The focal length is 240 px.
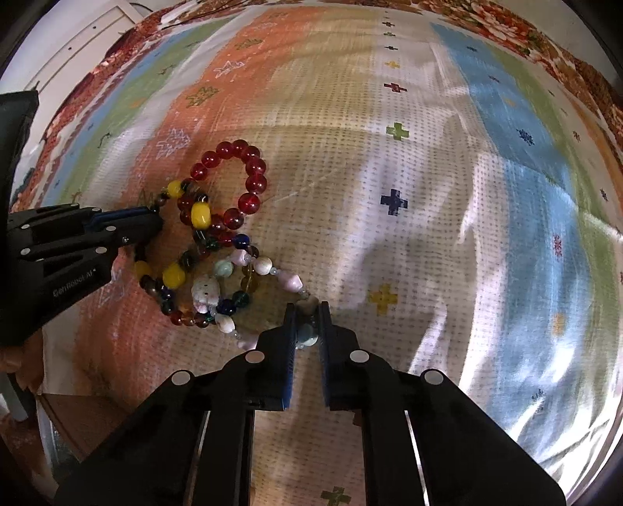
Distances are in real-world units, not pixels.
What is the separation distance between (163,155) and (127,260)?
0.097 metres

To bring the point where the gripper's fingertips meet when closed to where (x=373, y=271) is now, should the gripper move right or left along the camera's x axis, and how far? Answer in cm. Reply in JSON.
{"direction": "right", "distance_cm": 3.1}

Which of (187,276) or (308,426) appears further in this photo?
(187,276)

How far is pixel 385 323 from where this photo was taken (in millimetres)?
111

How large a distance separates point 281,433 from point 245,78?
11.59 inches

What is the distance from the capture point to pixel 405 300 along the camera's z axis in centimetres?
11.3

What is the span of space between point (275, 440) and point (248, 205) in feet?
0.436

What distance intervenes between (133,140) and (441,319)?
0.313 m

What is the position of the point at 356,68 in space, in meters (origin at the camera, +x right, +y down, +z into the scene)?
(0.044, -0.179, 0.175)

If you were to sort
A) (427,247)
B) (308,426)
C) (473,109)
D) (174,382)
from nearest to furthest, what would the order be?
(174,382)
(308,426)
(427,247)
(473,109)

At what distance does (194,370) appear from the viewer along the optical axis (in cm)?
11.3

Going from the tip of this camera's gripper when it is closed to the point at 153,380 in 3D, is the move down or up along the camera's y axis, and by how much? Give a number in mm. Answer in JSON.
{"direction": "down", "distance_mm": 42}

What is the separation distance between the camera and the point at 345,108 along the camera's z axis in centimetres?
15.5

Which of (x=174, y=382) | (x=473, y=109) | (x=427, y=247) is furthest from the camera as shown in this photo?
(x=473, y=109)

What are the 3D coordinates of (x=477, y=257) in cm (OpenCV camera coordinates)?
(9.5, 0.1, 11.3)

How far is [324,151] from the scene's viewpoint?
0.145m

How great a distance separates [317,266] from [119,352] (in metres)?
0.151

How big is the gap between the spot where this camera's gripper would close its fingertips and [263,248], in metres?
0.049

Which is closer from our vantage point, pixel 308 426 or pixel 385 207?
pixel 308 426

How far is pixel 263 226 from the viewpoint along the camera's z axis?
0.444 ft

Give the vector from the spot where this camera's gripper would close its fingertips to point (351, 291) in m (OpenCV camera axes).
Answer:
(0.020, -0.018, -0.011)

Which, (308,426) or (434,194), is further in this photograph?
(434,194)

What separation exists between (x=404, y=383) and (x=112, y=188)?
10.37 inches

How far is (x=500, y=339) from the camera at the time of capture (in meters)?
0.099

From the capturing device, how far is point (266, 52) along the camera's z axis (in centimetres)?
20.7

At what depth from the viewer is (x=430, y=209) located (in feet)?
0.412

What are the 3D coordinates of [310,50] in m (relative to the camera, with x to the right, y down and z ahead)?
(-0.001, -0.234, 0.198)
